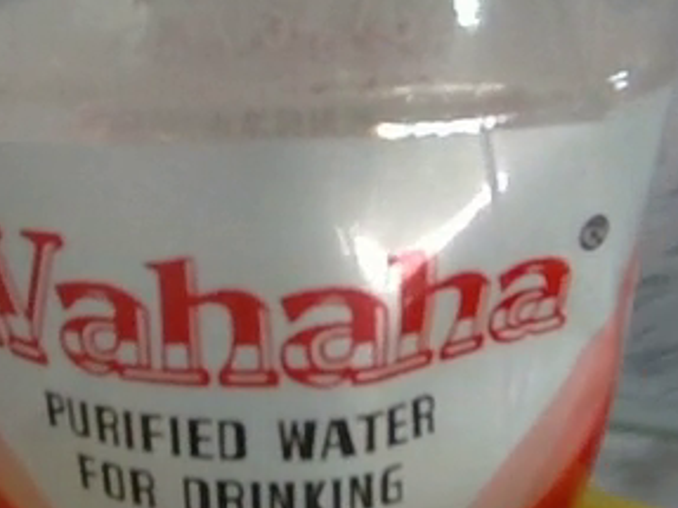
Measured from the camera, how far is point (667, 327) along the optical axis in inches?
24.78

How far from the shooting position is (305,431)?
5.4 centimetres

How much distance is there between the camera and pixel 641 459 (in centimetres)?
65.0

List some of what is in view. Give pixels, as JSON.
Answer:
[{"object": "clear Wahaha bottle", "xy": [289, 228]}]

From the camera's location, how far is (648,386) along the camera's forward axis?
690 millimetres

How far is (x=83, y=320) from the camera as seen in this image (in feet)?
0.17

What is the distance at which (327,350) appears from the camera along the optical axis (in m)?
0.05

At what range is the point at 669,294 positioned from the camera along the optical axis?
0.60 meters
